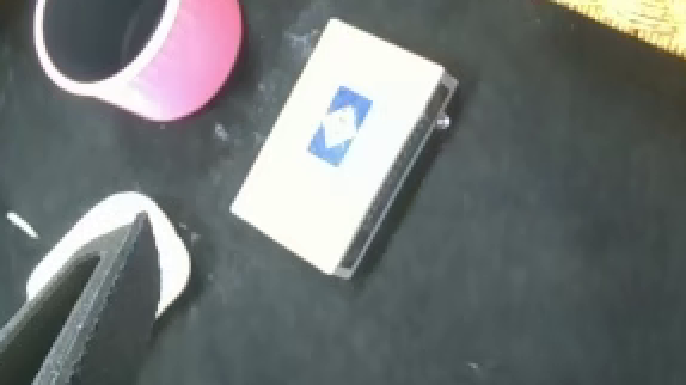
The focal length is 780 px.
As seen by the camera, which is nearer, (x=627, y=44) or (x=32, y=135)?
(x=627, y=44)

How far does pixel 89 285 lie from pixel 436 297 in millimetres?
228

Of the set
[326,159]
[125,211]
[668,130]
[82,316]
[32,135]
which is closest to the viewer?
[82,316]

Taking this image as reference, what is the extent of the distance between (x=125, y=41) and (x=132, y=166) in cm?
6.9

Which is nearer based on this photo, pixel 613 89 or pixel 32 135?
pixel 613 89

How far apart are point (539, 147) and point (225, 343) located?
0.169m

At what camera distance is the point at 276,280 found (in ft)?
1.177

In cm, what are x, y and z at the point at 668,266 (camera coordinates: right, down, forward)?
(12.1, 2.7, 28.1)

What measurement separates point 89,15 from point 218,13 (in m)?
0.075

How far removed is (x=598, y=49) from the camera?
315 millimetres

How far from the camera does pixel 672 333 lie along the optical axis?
0.274 metres

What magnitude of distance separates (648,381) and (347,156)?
15.2cm

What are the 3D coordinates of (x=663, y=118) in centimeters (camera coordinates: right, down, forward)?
(12.3, -2.8, 29.6)

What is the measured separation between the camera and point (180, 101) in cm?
38.6

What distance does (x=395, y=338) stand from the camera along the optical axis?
325mm

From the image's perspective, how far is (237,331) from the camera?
1.188 feet

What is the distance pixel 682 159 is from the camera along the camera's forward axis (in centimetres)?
28.9

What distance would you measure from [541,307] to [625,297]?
0.105ft

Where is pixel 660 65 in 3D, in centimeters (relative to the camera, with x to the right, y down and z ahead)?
(12.3, -4.9, 30.2)

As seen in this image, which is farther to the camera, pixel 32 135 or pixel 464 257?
pixel 32 135

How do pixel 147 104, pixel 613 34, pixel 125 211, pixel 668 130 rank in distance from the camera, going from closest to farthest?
1. pixel 668 130
2. pixel 613 34
3. pixel 147 104
4. pixel 125 211

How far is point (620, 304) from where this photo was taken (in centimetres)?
28.5

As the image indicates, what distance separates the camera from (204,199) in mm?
389
